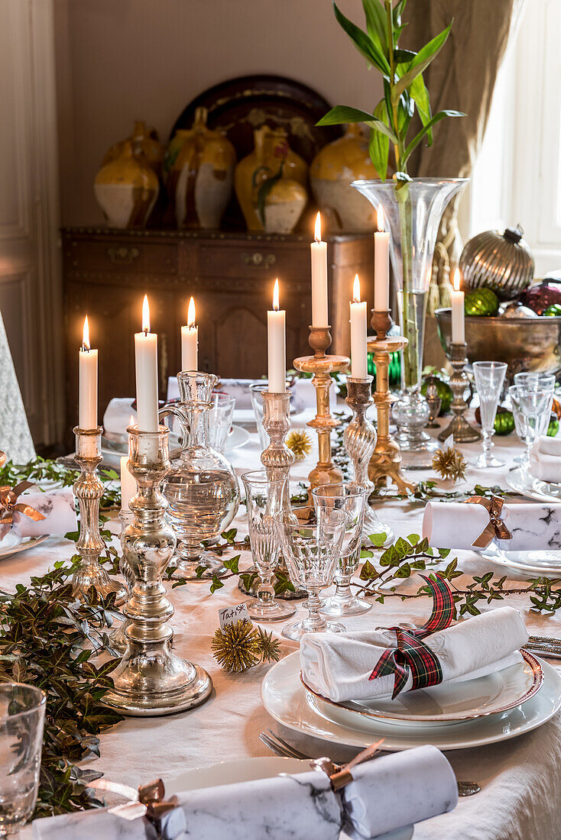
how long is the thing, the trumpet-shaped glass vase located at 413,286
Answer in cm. 44 cm
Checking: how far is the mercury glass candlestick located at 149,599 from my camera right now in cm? 135 cm
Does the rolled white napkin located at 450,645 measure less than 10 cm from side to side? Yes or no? Yes
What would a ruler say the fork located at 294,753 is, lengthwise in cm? 19 cm
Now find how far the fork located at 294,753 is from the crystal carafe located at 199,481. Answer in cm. 49 cm
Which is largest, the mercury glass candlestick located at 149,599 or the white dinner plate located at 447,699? The mercury glass candlestick
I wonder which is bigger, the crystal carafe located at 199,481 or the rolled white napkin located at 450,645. The crystal carafe
